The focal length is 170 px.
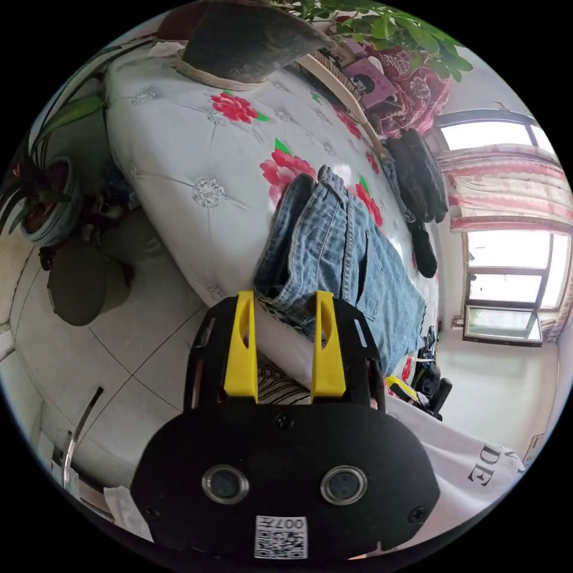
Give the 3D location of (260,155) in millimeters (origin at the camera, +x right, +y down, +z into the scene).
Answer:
(-41, -204, 201)

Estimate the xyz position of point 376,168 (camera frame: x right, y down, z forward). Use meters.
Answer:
(0.327, -0.454, 0.471)

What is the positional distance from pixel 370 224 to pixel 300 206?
198 mm

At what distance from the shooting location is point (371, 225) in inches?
13.11

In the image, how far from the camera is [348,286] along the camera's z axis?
0.787ft

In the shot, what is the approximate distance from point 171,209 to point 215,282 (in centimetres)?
10.7

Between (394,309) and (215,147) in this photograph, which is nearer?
(215,147)

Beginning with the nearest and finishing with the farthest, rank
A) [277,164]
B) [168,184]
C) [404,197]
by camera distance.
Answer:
[168,184]
[277,164]
[404,197]

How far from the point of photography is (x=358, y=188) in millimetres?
375

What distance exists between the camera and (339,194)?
0.238 metres

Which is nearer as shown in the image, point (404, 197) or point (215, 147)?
point (215, 147)

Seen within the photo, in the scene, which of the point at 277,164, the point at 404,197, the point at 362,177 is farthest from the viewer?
the point at 404,197

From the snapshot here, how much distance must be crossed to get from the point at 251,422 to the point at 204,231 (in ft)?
0.616

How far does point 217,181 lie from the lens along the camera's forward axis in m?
0.167

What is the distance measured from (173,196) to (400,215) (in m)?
0.834

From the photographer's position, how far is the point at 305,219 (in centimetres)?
21.3

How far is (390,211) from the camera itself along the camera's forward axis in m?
0.519

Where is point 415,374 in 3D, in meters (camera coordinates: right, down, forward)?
(0.973, 0.635, 0.971)

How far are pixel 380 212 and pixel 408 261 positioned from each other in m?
0.373

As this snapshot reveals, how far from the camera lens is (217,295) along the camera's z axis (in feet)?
0.713

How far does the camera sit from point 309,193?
23.0 centimetres

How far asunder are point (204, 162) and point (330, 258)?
0.692 feet

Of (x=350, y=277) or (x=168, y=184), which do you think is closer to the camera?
(x=168, y=184)
